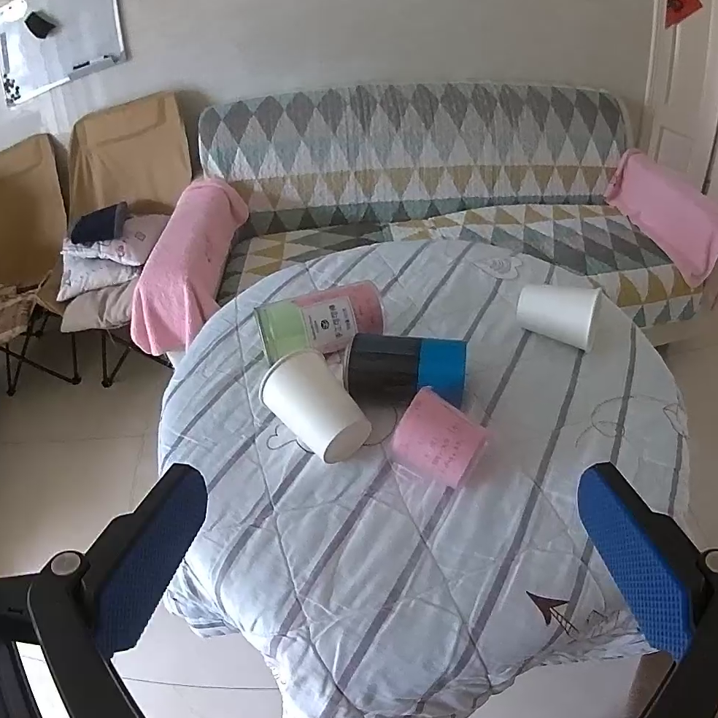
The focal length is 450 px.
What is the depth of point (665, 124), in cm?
218.3
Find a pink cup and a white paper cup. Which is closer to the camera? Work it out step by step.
Pink cup: at (437, 441), depth ~ 33.6 cm
White paper cup: at (299, 388), depth ~ 37.4 cm
Comparison: 33.6 < 37.4
Closer to the camera: pink cup
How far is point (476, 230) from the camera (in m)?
1.38
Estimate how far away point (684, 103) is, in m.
2.02
